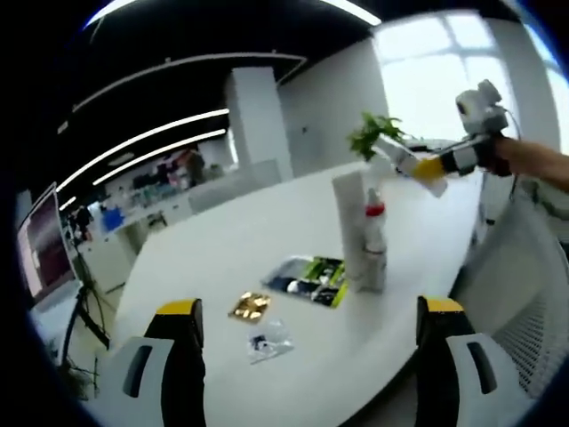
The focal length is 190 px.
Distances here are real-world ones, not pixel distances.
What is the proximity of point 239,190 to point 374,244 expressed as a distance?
3.973 feet

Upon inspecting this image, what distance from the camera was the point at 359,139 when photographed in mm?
993

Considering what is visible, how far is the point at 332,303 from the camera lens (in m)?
0.274

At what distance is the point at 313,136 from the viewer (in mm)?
3070

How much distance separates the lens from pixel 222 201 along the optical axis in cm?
124.6

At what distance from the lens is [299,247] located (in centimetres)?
45.7

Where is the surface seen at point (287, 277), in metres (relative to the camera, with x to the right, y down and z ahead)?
(-0.031, 0.113, 0.356)

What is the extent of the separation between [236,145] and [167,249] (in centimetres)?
258.4

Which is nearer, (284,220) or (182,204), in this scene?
(284,220)

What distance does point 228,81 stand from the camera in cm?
224.2

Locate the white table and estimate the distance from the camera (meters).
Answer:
(258,248), 0.490 meters

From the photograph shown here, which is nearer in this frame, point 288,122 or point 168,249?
point 168,249

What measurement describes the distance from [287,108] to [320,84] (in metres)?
0.935

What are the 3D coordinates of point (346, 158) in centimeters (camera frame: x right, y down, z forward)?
(66.6, -94.0, 279.7)

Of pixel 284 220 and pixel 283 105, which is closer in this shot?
pixel 284 220

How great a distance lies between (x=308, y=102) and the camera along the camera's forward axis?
281.9 cm

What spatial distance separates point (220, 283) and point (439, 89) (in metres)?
2.578

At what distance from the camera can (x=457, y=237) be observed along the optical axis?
1.090 feet
